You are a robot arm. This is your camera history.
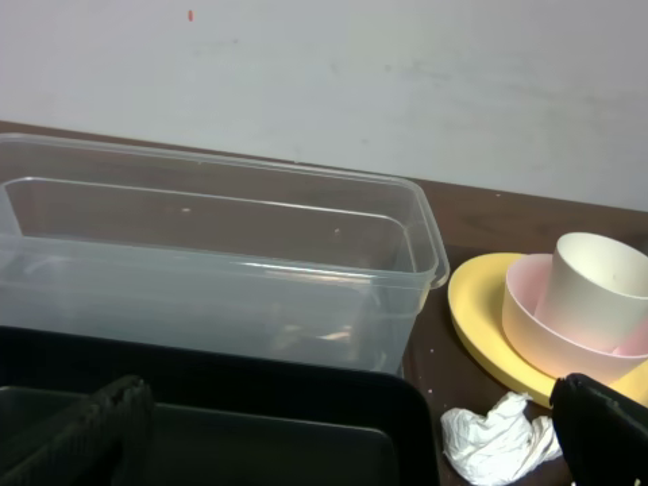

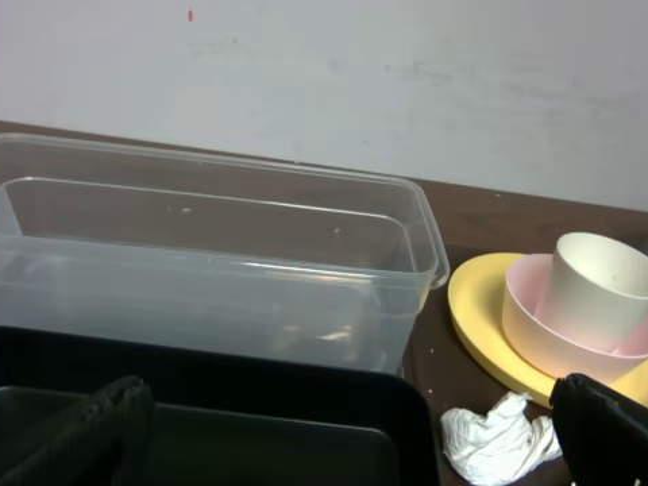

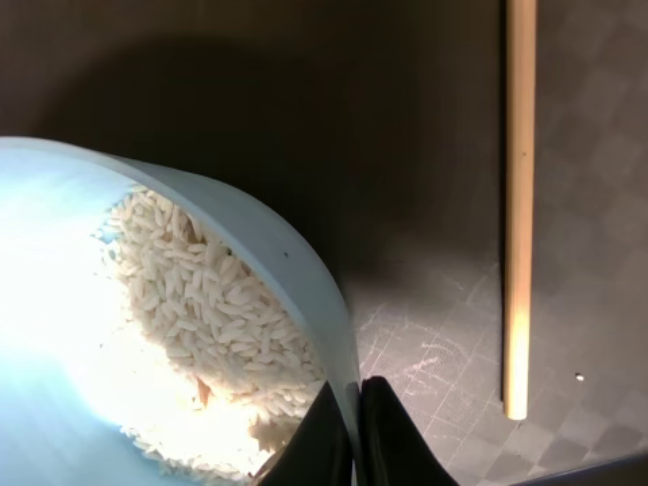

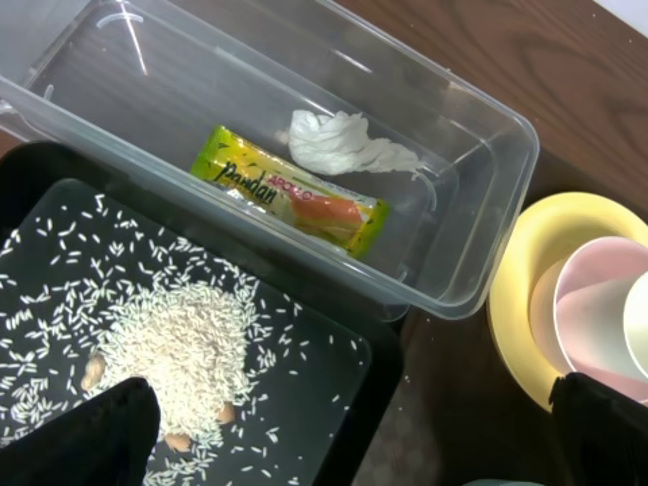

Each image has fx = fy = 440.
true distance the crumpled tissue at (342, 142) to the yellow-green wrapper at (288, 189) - 50 mm
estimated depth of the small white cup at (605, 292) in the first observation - 269 mm
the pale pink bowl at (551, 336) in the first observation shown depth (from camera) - 290 mm
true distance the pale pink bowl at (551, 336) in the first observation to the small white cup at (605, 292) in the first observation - 46 mm
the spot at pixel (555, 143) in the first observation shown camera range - 566 mm
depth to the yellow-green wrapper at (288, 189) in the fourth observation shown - 310 mm
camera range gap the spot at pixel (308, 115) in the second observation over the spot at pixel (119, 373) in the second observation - 308 mm
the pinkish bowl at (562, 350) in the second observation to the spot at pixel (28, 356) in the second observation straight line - 336 mm
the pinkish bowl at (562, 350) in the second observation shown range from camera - 290 mm
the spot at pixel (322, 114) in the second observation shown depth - 571 mm
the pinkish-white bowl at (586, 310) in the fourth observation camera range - 290 mm
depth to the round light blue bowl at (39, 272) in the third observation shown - 121 mm
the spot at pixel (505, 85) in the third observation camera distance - 115 mm
